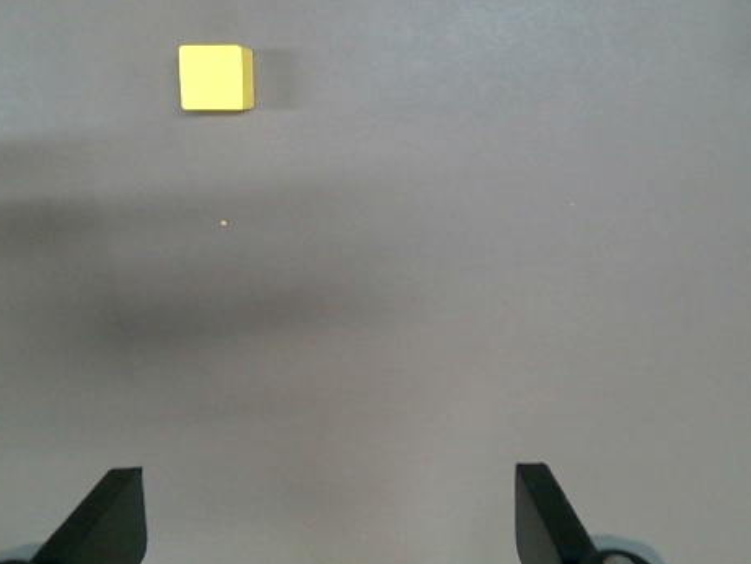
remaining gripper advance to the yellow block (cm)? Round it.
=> 35
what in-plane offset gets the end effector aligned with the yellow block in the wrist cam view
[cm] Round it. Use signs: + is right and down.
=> (-11, -15)
